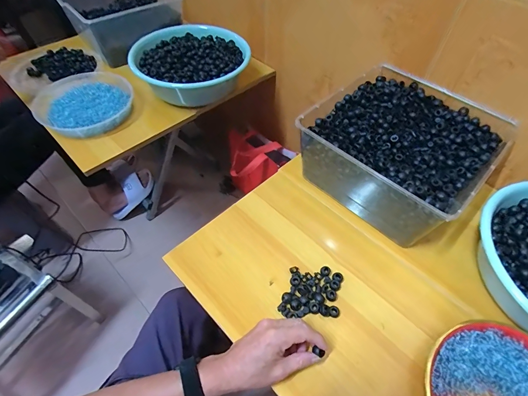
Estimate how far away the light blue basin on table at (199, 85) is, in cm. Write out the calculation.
Edges: (127, 61), (249, 61)
Real size ≈ 32.1 cm
Apparent size = 249 - 127 = 122 px
Focal length ≈ 300 px
Distance from the camera = focal length · real size / apparent size = 300 · 32.1 / 122 = 78.9 cm
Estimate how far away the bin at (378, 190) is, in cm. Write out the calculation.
Edges: (308, 108), (459, 216)
Real size ≈ 36.3 cm
Apparent size = √((459 - 308)² + (216 - 108)²) = 186 px
Distance from the camera = focal length · real size / apparent size = 300 · 36.3 / 186 = 58.5 cm
